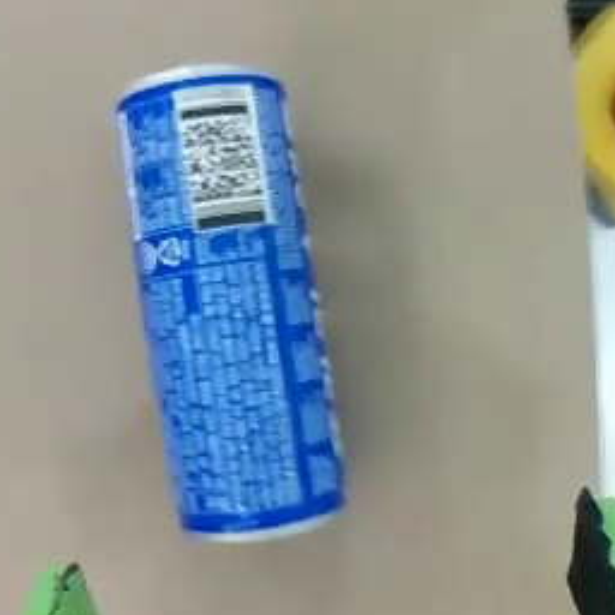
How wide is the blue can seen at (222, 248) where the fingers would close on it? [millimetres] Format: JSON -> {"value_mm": 49}
